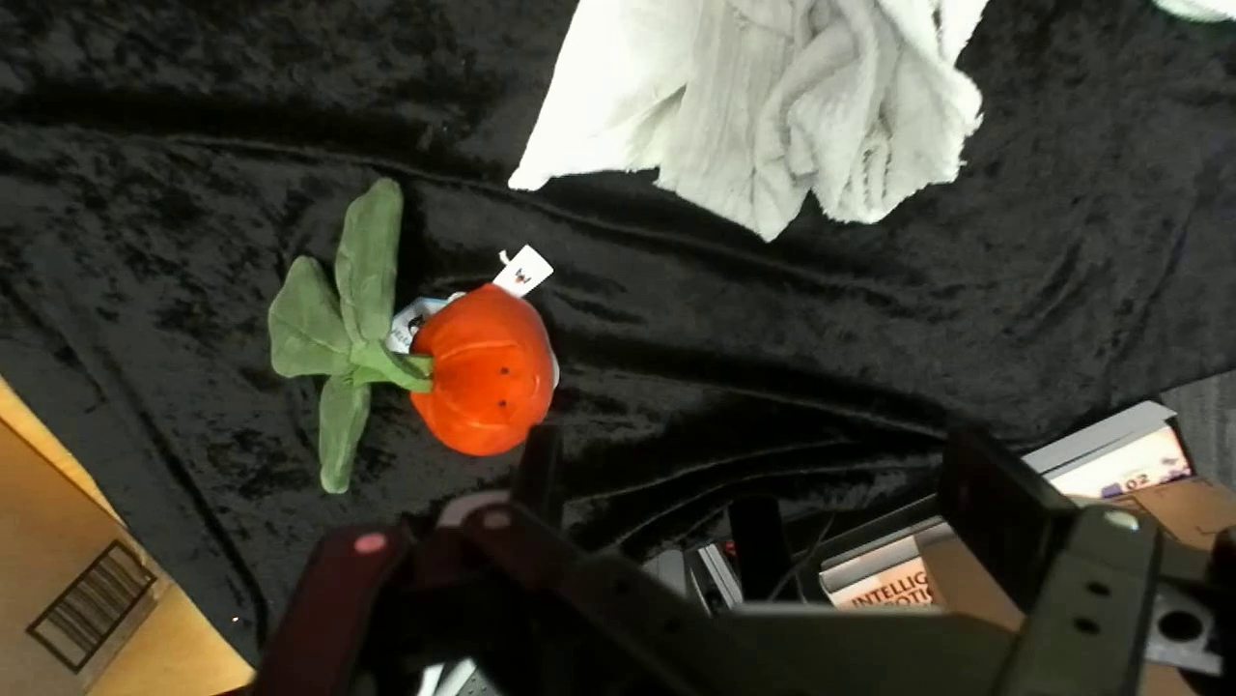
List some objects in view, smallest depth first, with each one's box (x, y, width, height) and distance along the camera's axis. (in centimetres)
white cloth: [509, 0, 478, 240], 32.0 cm
orange plush toy: [410, 284, 145, 172], 33.1 cm
cardboard box: [0, 423, 170, 273], 43.5 cm

